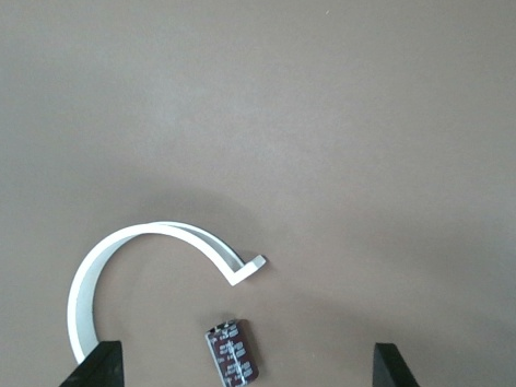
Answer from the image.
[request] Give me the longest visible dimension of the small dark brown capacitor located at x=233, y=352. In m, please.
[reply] 0.049
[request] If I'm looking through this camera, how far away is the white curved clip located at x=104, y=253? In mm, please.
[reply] 353
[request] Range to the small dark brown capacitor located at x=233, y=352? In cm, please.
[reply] 32.5
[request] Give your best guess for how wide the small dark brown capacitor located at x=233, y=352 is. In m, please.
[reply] 0.027
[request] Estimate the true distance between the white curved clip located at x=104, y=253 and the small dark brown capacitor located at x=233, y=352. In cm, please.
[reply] 13.5
